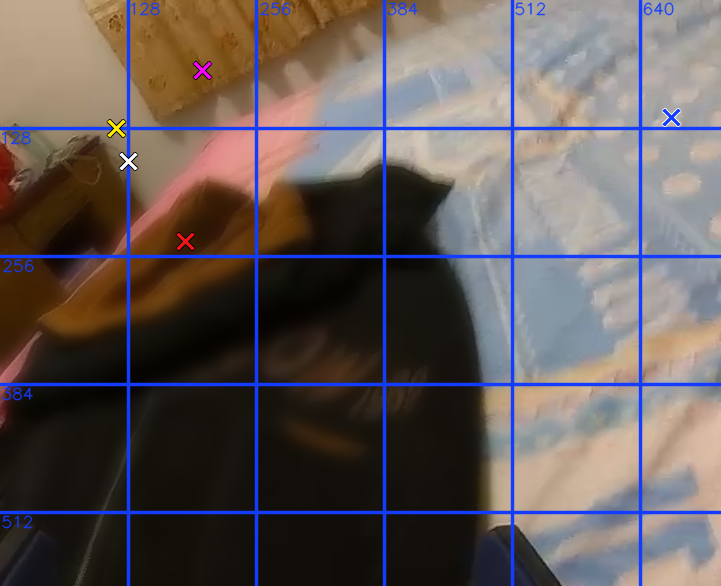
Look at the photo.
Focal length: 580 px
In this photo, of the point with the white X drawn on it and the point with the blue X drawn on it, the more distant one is the point with the white X drawn on it.
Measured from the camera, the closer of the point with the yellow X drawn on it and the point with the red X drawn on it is the point with the red X drawn on it.
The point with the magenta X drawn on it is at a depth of 2.2 m.
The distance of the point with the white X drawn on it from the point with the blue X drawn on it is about 2.5 m.
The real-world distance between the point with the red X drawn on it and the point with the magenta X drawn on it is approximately 2.0 m.
